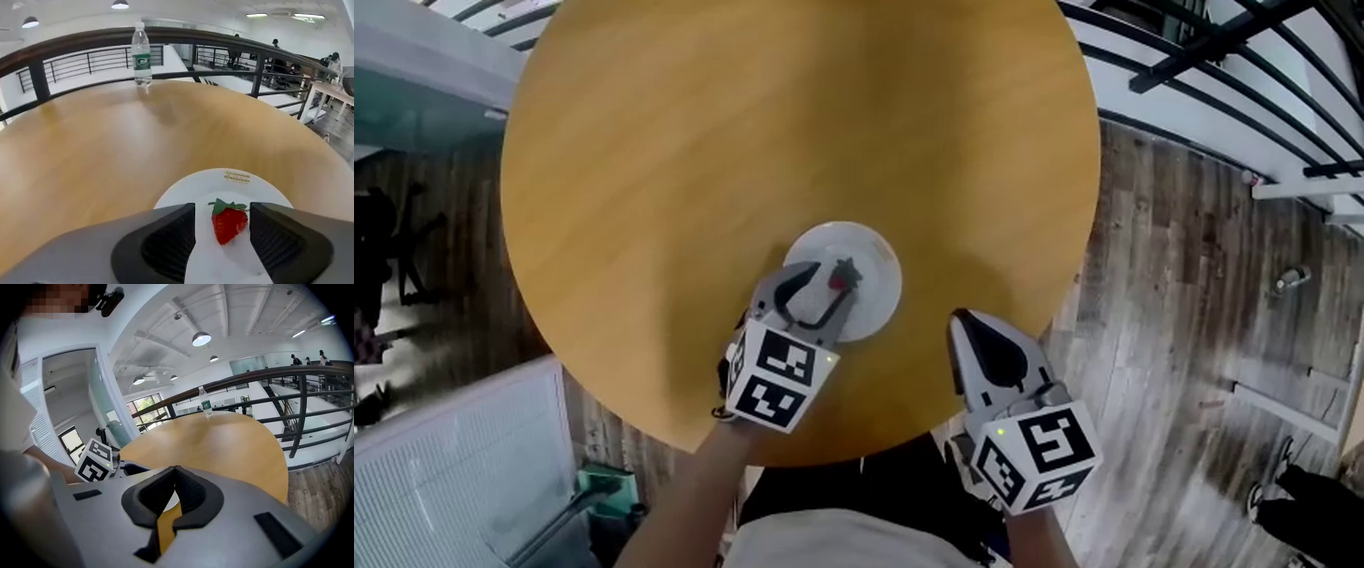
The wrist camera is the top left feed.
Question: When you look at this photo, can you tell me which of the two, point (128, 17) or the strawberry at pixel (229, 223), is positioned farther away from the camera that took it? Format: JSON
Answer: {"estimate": "point (128, 17)"}

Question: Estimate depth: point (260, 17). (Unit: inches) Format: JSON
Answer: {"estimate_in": 155.9}

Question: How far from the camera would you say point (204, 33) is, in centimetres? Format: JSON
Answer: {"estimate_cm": 62.1}

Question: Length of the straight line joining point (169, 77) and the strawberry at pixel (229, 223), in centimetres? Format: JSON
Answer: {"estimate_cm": 73.2}

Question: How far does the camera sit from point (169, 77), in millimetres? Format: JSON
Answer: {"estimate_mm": 713}

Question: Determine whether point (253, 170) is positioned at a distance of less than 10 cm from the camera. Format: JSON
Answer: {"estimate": false}

